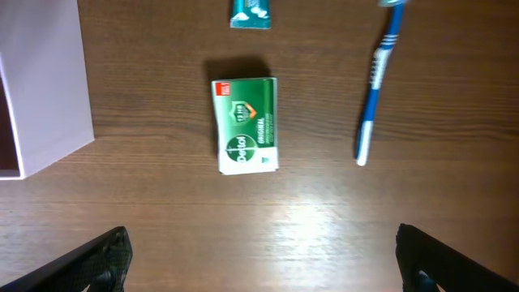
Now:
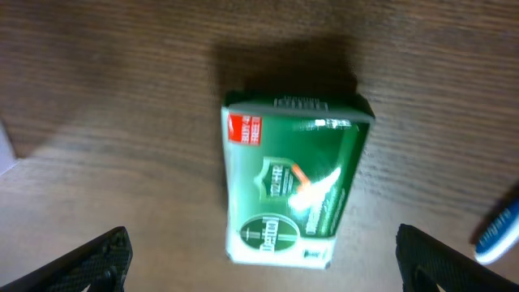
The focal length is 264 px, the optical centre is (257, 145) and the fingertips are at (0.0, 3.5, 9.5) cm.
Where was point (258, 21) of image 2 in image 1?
[222, 50]
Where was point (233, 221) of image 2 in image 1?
[221, 144]
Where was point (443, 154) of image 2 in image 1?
[319, 103]
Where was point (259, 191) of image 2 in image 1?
[233, 120]
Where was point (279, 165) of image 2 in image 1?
[239, 104]
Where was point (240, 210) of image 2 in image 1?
[225, 134]
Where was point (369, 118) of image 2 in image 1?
[273, 78]
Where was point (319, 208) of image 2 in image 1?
[262, 126]
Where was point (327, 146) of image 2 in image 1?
[259, 93]
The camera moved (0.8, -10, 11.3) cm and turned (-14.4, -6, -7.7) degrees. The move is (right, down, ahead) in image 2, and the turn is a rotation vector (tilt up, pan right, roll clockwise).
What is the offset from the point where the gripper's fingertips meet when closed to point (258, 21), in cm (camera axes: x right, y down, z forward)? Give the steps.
Match in image 1: (222, 50)
Lens distortion: small
Corrected for the turn = (222, 50) rotated by (14.4, 6, 7.7) degrees = (267, -36)
Disparity in y = -36 - 21 = -57 px
Pixels from centre = -36 - 145 = -181 px
Depth = (focal length × move down - pixels from centre × move ahead) / disparity = (264 × (-10) - (-181) × 11.3) / (-57) = (-2640 - (-2045.3)) / (-57) = -594.7 / (-57) = 10.4 cm
Right of the camera = (x - centre x) × depth / focal length = (258 - 257) × 10.4 / 264 = 0.0 cm
Down from the camera = (y - centre y) × depth / focal length = (21 - 145) × 10.4 / 264 = -4.9 cm
Offset = (right, down, depth) - fingertips = (0.0, -4.9, 10.4) - (0.0, 3.5, 9.5) = (0.0, -8.4, 0.9) cm
Between the fingers? no
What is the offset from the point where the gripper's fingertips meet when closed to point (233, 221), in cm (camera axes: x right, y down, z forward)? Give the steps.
Match in image 1: (221, 144)
Lens distortion: small
Corrected for the turn = (221, 144) rotated by (14.4, 6, 7.7) degrees = (253, 73)
Disparity in y = 73 - 221 = -148 px
Pixels from centre = 73 - 145 = -72 px
Depth = (focal length × move down - pixels from centre × move ahead) / disparity = (264 × (-10) - (-72) × 11.3) / (-148) = (-2640 - (-813.6)) / (-148) = -1826.4 / (-148) = 12.3 cm
Right of the camera = (x - centre x) × depth / focal length = (233 - 257) × 12.3 / 264 = -1.1 cm
Down from the camera = (y - centre y) × depth / focal length = (221 - 145) × 12.3 / 264 = 3.5 cm
Offset = (right, down, depth) - fingertips = (-1.1, 3.5, 12.3) - (0.0, 3.5, 9.5) = (-1.1, 0.0, 2.8) cm
Between the fingers? no
